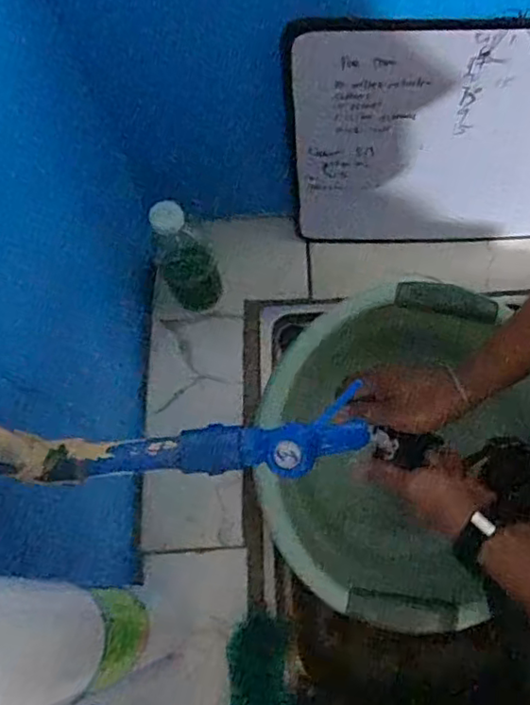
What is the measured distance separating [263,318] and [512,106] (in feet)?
1.182

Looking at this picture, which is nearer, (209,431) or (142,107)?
(209,431)

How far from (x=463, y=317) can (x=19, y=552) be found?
48.1 cm

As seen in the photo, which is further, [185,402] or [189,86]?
[185,402]

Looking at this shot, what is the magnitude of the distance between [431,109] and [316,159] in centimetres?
13.0

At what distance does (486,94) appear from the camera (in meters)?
0.534

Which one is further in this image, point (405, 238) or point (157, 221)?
point (405, 238)

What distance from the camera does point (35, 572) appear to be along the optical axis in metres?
0.592

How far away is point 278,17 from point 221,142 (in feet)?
0.458

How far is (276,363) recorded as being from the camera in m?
0.735

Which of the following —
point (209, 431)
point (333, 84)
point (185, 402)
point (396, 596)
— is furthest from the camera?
point (185, 402)

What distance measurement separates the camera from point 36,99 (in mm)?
553

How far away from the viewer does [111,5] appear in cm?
50.8

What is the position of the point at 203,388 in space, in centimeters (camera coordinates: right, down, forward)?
(-6.5, 3.9, 71.3)

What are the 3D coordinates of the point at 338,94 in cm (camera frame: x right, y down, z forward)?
(7.0, -24.0, 55.3)

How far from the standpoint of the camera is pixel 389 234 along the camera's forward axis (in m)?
0.728

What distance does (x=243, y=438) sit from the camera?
37.4cm

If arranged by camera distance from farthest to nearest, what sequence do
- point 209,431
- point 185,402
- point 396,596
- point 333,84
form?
point 185,402 → point 396,596 → point 333,84 → point 209,431

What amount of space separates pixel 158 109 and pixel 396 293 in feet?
0.979

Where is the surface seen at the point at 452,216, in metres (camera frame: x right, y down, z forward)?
(0.223, -0.162, 0.695)

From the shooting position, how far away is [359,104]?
0.559m

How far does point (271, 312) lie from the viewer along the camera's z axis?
736 mm

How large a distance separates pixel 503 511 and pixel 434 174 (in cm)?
35.4
